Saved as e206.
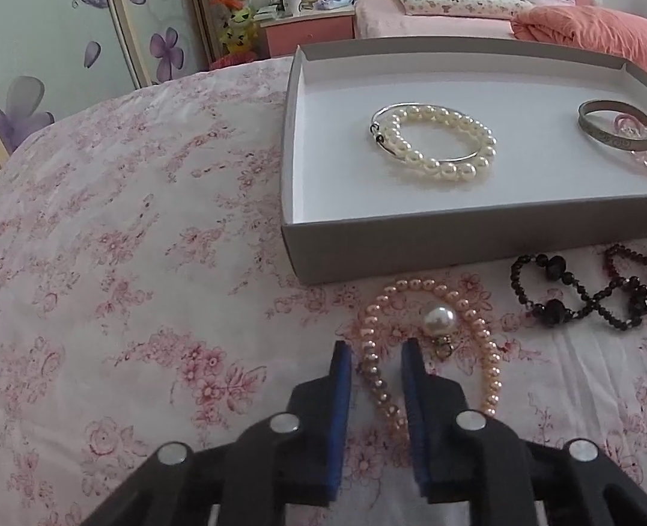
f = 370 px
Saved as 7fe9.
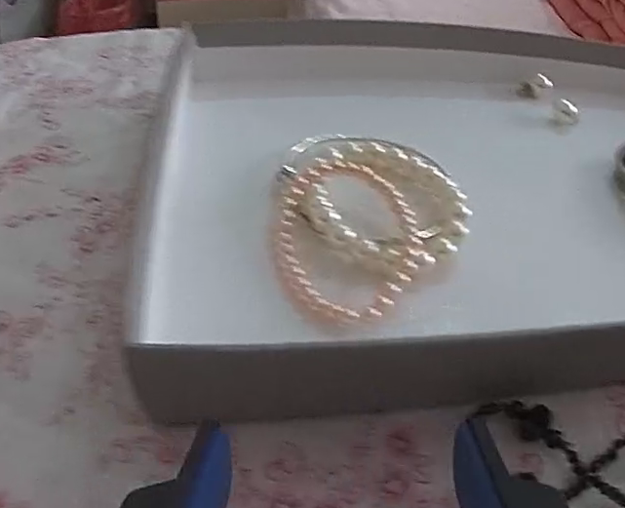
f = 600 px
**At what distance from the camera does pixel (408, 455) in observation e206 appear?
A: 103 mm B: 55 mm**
A

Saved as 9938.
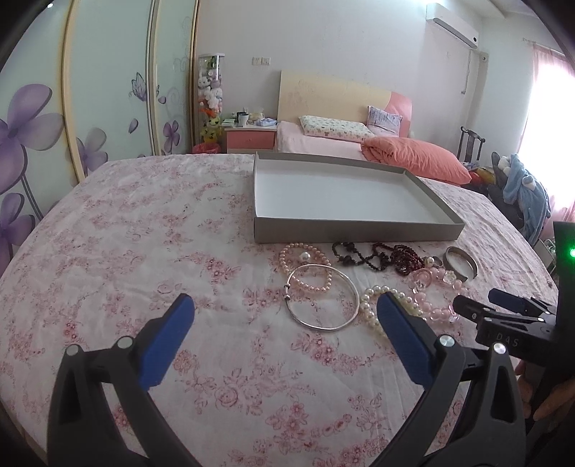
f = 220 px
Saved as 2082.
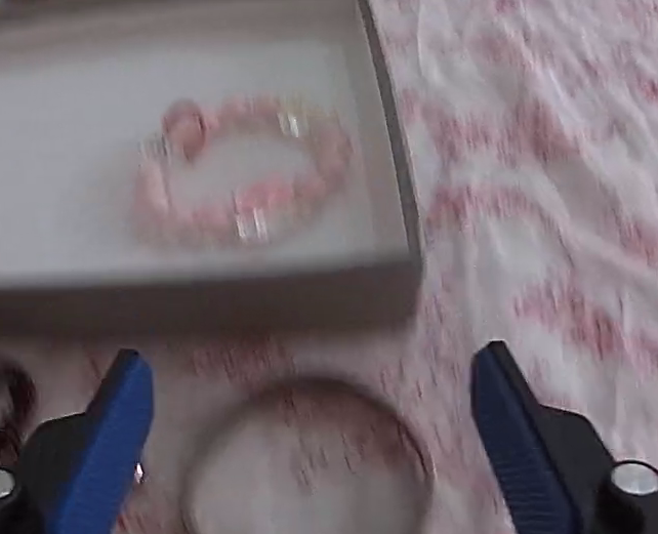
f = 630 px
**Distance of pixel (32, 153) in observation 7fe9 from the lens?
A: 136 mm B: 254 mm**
B

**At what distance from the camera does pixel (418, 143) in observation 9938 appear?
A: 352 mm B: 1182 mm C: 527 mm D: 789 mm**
B

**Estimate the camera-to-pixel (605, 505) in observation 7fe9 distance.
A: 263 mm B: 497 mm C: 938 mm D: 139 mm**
D

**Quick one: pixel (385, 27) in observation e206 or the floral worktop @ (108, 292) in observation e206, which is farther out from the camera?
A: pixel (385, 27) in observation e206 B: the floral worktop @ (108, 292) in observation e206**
A

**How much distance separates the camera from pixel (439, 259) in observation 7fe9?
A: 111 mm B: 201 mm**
B

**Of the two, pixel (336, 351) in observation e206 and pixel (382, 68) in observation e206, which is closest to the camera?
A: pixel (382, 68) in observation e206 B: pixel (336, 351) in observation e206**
B

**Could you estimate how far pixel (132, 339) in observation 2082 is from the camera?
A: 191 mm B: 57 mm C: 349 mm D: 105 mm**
A

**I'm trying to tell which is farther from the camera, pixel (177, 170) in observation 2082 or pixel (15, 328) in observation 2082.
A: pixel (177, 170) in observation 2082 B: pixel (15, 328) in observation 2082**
A

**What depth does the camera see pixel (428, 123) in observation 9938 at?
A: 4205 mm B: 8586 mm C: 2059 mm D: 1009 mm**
C

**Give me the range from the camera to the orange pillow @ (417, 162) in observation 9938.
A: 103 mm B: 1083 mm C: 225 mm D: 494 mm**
B

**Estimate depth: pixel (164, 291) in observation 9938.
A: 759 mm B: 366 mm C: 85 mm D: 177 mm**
D

